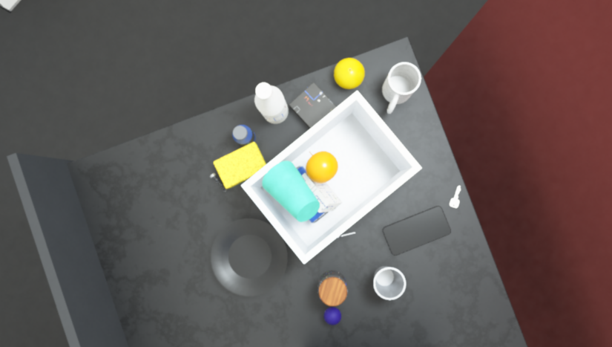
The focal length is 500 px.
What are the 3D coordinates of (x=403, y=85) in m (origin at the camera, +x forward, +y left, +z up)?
(1.166, -0.226, 0.205)

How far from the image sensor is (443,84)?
1704mm

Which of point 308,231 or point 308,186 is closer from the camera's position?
point 308,186

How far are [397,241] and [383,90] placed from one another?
1.133 ft

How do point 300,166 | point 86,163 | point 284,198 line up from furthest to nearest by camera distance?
point 86,163 → point 300,166 → point 284,198

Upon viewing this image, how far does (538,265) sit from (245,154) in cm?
92.3

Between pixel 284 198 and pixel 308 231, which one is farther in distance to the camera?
pixel 308 231

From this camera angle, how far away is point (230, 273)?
115.9 centimetres

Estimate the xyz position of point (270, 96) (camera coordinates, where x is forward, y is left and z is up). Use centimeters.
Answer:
(95.6, 6.8, 14.7)

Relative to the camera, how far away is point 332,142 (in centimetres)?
116.8

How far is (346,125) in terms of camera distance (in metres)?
1.17

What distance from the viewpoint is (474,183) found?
1772 millimetres

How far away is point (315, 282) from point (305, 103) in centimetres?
41.2

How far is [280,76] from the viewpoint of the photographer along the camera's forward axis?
81.70 inches

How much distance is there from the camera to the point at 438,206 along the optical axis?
1147 millimetres

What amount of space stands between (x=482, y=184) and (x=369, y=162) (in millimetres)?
692

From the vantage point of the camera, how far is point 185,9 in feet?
6.90

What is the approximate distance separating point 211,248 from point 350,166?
371mm

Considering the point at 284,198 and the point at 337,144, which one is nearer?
the point at 284,198

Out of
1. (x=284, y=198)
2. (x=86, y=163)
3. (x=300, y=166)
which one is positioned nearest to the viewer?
(x=284, y=198)

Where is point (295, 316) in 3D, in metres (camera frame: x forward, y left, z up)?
(1.157, 0.024, -0.330)

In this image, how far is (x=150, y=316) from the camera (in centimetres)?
116.9

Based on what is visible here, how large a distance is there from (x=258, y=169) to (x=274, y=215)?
0.491 ft
